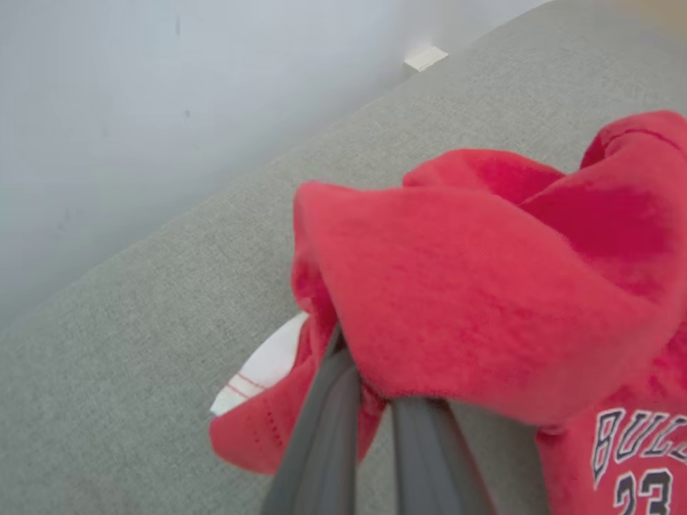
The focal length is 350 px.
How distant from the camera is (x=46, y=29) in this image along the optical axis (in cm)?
31.5

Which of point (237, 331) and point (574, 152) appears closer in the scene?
point (237, 331)

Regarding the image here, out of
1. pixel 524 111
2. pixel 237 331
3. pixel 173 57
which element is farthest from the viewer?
pixel 173 57

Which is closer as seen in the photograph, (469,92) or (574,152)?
(574,152)

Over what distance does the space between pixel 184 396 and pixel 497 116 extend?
302mm

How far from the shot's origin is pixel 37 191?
1.278 ft

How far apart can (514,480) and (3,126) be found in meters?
0.493

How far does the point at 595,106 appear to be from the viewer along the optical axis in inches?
11.54

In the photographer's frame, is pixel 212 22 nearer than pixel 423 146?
No

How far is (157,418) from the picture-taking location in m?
0.165

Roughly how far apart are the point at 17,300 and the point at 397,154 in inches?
19.88

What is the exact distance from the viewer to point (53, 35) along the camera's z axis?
12.63 inches

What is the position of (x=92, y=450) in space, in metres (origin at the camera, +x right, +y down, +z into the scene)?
(-0.115, 0.088, 0.159)

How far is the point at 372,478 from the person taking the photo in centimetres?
14.5

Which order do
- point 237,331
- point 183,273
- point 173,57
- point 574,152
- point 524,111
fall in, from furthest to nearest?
point 173,57 → point 524,111 → point 574,152 → point 183,273 → point 237,331

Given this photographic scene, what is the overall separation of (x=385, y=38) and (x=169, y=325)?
0.569 metres

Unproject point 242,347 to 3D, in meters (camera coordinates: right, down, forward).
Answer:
(-0.051, 0.046, 0.180)

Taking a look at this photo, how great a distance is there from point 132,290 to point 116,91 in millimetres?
284

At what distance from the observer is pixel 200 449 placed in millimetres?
156

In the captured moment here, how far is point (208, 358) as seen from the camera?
179mm

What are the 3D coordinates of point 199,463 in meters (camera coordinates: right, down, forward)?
(-0.064, 0.091, 0.153)

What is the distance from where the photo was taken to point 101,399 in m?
0.172

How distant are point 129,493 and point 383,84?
2.150 feet
